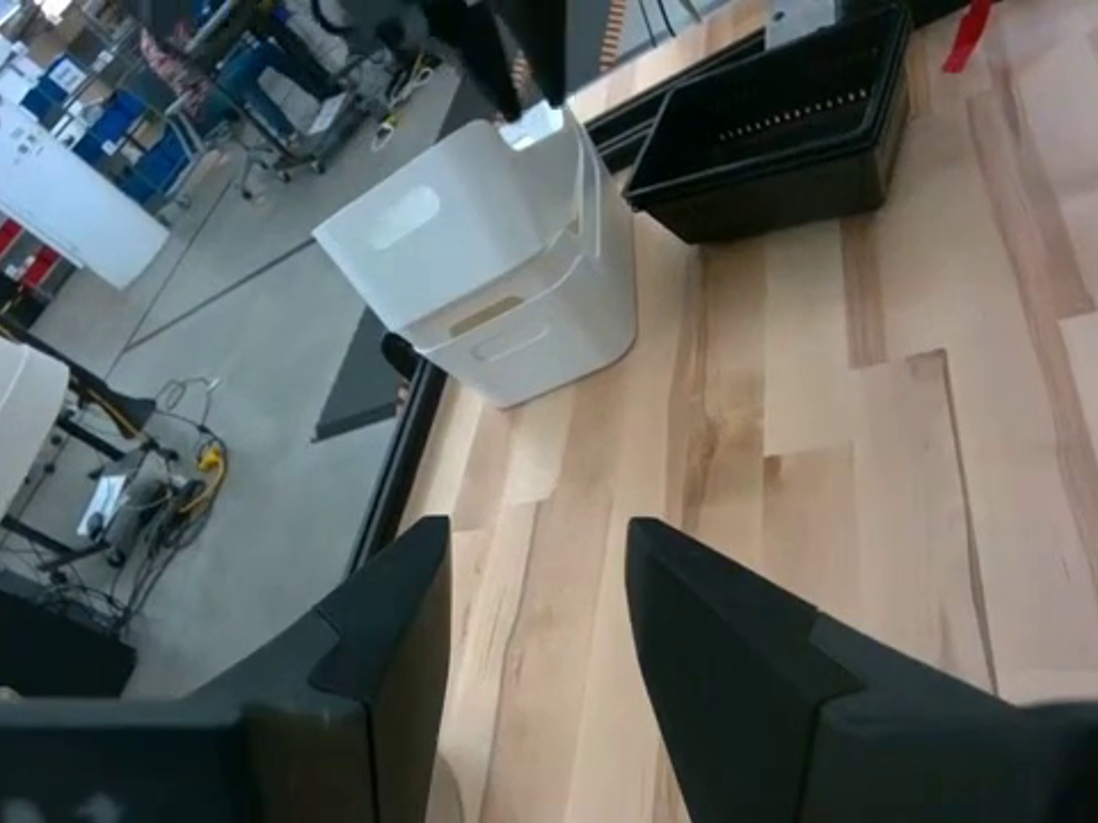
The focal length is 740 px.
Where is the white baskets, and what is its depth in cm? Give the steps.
Location: (490, 261)
Opposite edges: (427, 149), (579, 377)
Size in the image = √((579 - 427)² + (377 - 149)²) = 274 px
True size ≈ 17.9 cm
Depth = focal length · true size / size in the image = 740 · 17.9 / 274 = 48.3 cm
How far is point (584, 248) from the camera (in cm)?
46.6
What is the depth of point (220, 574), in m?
2.537
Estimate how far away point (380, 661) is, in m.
0.064
